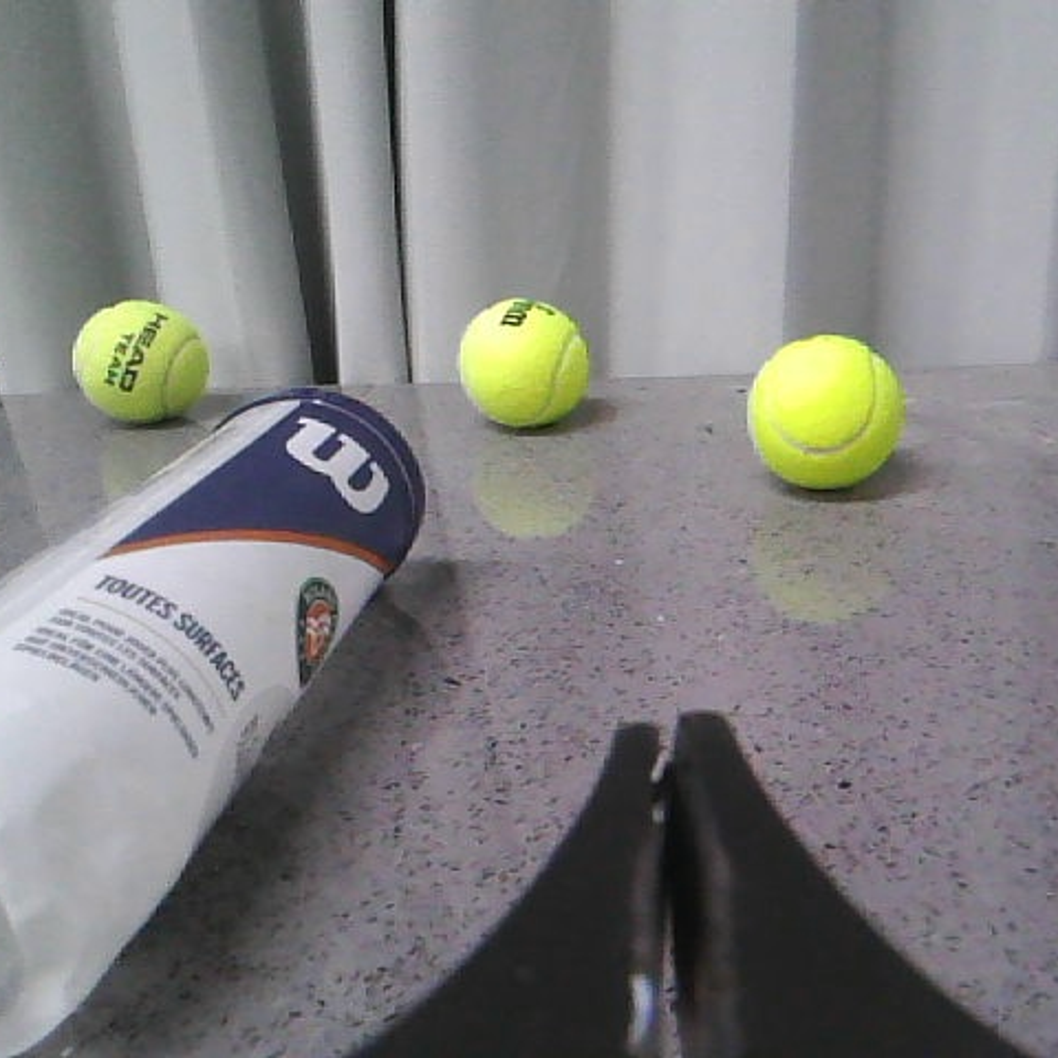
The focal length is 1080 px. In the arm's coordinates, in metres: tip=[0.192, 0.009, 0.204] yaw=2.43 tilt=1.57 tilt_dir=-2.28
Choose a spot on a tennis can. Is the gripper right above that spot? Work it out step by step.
Tennis can: at (170, 640)
Going straight down, the gripper lands: below the picture
Gap right in the picture ≈ -0.116 m
Gap up in the picture ≈ 0.114 m
Picture right, in the arm's axes = (cos(yaw), sin(yaw)) = (cos(2.43), sin(2.43)) = (-0.757, 0.653)
Picture up, in the arm's axes = (-sin(yaw), cos(yaw)) = (-0.653, -0.757)
Move = gap right × picture right + gap up × picture up = -0.116 × (-0.757, 0.653) + 0.114 × (-0.653, -0.757) = (0.013, -0.162) m
Target = tip + move = (0.192, 0.009) + (0.013, -0.162) = (0.205, -0.153) m
Distance to move = √(0.013² + (-0.162)²) = 0.163 m
Lined up (within 0.02 m)? 0.163 ≥ 0.02, so no
